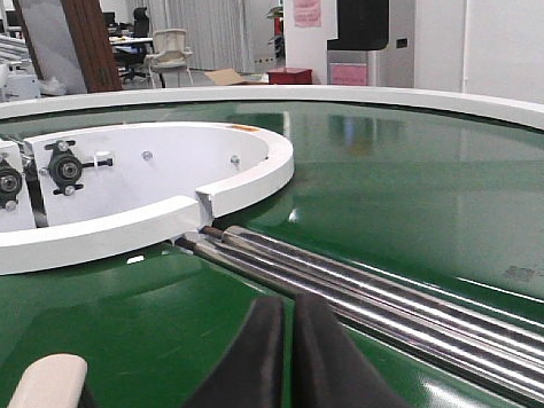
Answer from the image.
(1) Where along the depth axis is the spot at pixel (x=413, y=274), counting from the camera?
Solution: I'd estimate 0.551 meters.
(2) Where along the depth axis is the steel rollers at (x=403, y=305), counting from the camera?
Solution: I'd estimate 0.496 meters.
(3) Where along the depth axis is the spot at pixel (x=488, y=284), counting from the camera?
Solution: I'd estimate 0.523 meters.
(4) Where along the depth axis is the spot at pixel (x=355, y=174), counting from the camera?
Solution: I'd estimate 0.881 meters.
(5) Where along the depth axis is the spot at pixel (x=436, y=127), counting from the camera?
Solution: I'd estimate 1.161 meters.
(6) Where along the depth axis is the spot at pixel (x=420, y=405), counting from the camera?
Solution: I'd estimate 0.374 meters.
